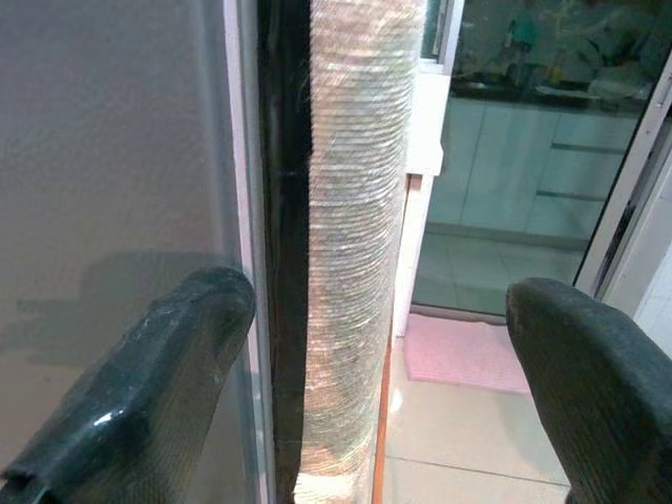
**Question:** As seen in the photo, which lies farther from the camera: pixel [169, 366] or pixel [168, 108]?
A. pixel [169, 366]
B. pixel [168, 108]
**Answer:** B

